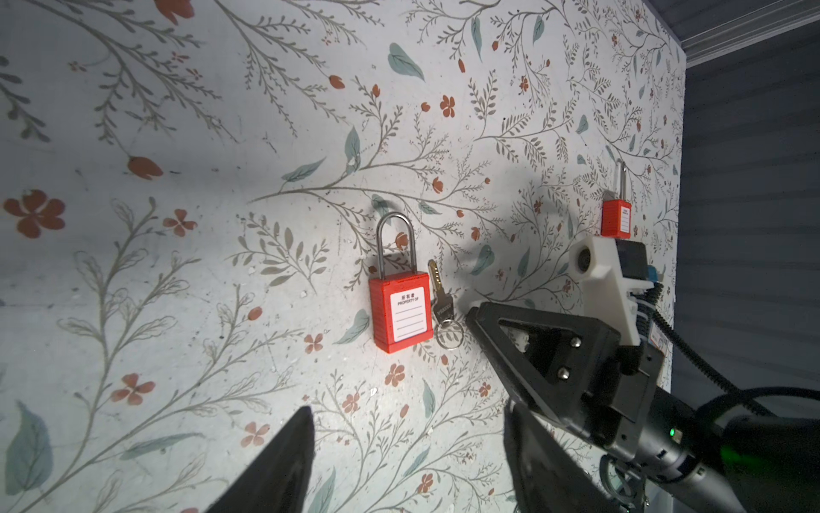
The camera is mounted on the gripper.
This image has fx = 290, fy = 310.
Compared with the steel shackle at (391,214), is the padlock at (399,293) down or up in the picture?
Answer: Down.
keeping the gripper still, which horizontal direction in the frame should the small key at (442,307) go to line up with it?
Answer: Left.
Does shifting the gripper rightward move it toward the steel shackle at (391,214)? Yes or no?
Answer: No.
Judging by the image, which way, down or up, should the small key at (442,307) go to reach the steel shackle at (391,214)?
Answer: Up.
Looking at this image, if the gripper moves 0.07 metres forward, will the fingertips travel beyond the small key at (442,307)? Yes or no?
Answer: No.
